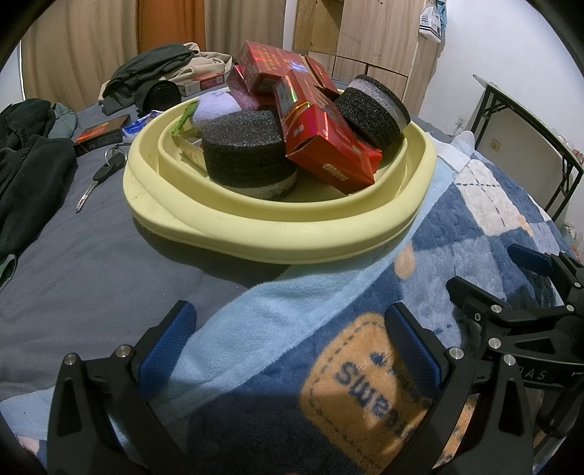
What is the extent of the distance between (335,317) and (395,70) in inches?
73.36

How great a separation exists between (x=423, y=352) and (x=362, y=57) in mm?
2010

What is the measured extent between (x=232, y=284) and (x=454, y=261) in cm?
14.2

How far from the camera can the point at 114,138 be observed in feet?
0.67

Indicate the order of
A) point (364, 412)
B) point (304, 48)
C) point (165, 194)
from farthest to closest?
1. point (304, 48)
2. point (165, 194)
3. point (364, 412)

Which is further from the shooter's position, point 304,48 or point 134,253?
point 304,48

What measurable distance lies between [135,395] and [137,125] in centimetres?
29.6

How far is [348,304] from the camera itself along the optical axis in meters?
0.10

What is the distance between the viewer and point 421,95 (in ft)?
4.51

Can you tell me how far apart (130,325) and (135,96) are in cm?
37.2

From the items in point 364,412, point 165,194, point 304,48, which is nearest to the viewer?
point 364,412

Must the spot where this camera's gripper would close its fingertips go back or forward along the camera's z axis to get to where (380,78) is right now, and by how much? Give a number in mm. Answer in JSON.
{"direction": "forward", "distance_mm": 1179}

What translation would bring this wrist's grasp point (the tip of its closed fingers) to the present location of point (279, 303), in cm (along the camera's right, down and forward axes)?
(-0.4, -0.8, -3.7)

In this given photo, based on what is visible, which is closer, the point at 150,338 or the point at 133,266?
the point at 150,338

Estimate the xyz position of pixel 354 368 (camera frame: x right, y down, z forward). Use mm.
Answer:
(29, 55, 83)

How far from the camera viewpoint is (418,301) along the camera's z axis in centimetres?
10.4

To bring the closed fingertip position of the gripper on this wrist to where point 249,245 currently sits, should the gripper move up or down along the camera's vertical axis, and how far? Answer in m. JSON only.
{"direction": "up", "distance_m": 0.033}

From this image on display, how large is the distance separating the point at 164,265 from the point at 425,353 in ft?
0.44

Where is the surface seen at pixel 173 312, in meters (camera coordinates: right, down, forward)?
(-0.051, 0.032, 0.087)

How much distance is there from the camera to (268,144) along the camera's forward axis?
11.1 centimetres

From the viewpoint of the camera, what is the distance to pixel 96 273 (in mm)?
105

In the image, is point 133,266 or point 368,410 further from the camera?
point 133,266

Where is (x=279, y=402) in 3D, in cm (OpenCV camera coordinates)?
(-0.4, 6.4, 7.2)

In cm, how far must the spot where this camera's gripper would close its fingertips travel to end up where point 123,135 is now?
28.1

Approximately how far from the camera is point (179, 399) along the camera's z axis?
0.07 meters

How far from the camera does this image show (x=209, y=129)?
0.401 feet

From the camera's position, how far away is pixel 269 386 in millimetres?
76
